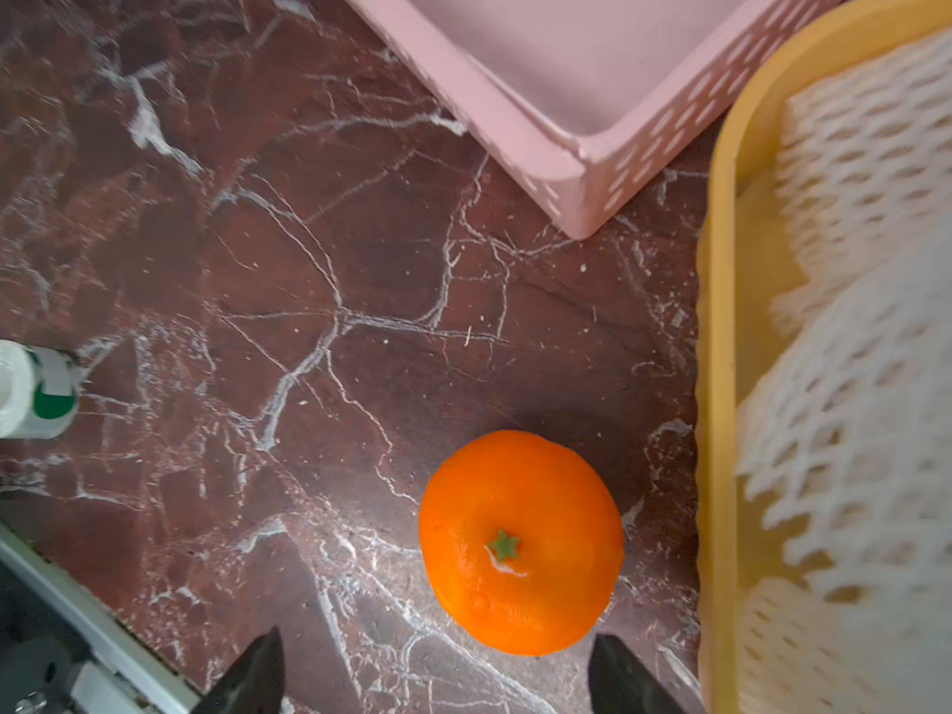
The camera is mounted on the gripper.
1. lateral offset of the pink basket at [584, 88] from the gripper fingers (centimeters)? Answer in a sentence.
Lining my fingers up with the pink basket at [584, 88] takes a sideways move of 6.8 centimeters right.
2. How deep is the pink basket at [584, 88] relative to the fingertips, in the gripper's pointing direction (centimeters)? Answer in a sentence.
In the pointing direction, the distance still to close between the jaws and the pink basket at [584, 88] is 18.3 centimeters.
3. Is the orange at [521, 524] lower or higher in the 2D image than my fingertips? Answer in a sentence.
In the 2D image, the orange at [521, 524] appears higher than the fingertips.
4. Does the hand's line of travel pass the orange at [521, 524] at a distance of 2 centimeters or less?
no
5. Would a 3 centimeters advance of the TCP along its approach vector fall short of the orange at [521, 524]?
yes
